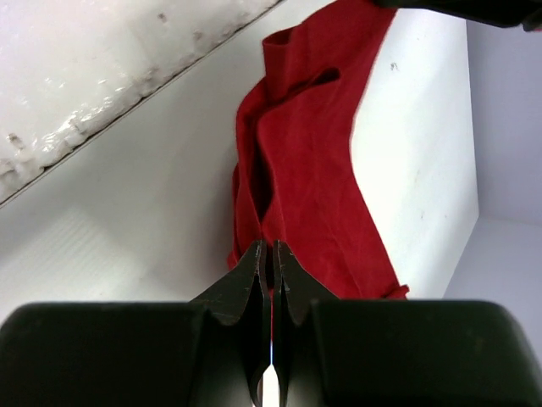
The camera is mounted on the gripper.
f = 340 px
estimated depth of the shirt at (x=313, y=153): 12.3 inches.
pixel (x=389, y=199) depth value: 18.5 inches.
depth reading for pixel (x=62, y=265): 7.2 inches.
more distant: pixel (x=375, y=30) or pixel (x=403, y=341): Pixel (x=375, y=30).
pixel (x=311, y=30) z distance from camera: 7.7 inches.
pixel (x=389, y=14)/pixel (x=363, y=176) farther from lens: Pixel (x=363, y=176).
